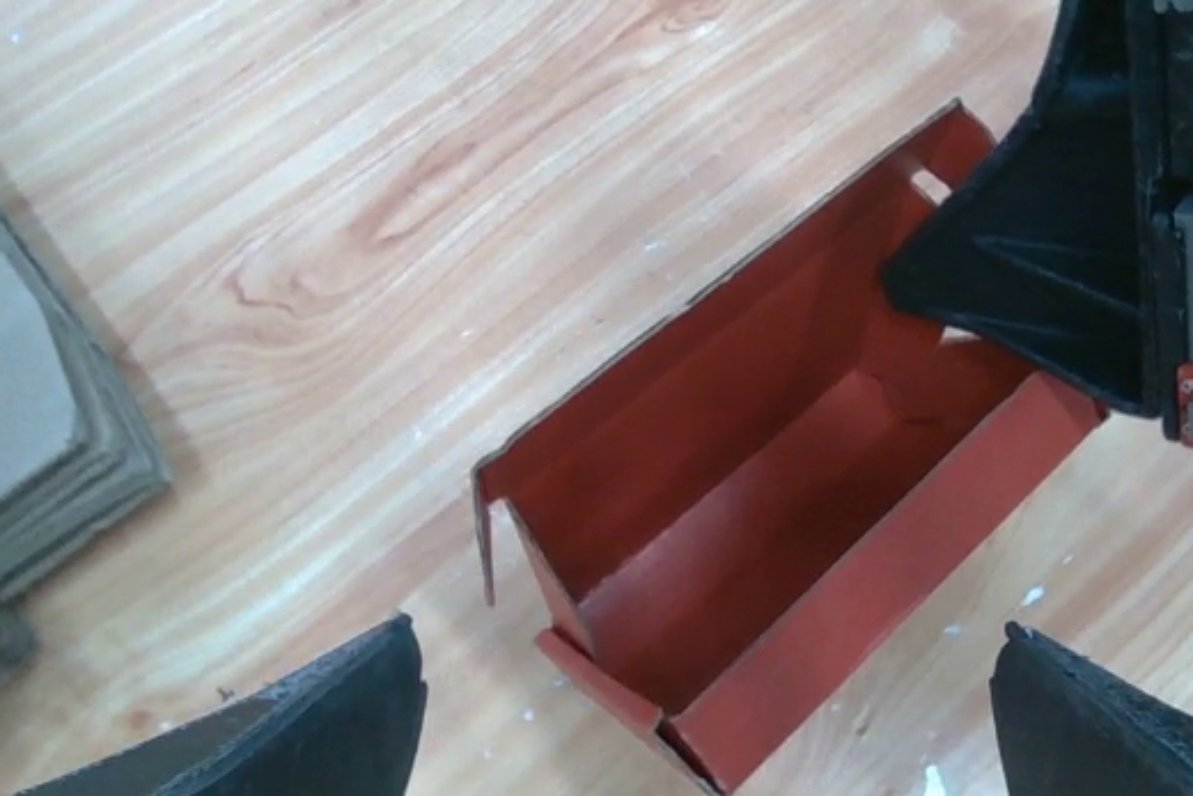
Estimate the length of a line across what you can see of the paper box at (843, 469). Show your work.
True size ≈ 7.5 cm
Edge pixels: (683, 309), (948, 574)
Size in the image = √((948 - 683)² + (574 - 309)²) = 375 px
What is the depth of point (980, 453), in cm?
20.7
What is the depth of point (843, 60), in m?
0.341
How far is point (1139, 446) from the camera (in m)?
0.302
